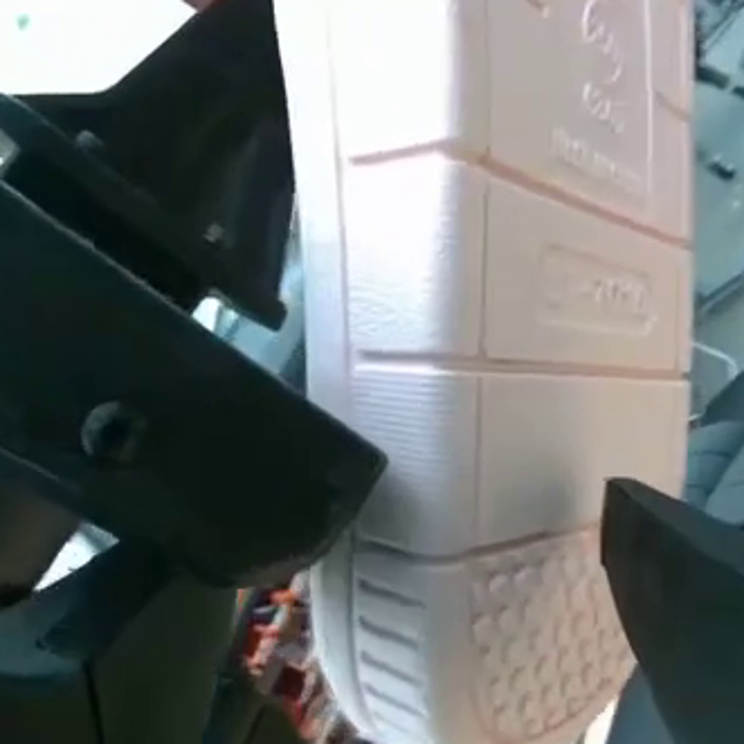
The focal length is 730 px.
Relative to where the jaws point in the wrist view, the sole at x=488, y=91 is six centimetres up.
From the look of it, the sole at x=488, y=91 is nine centimetres from the camera.
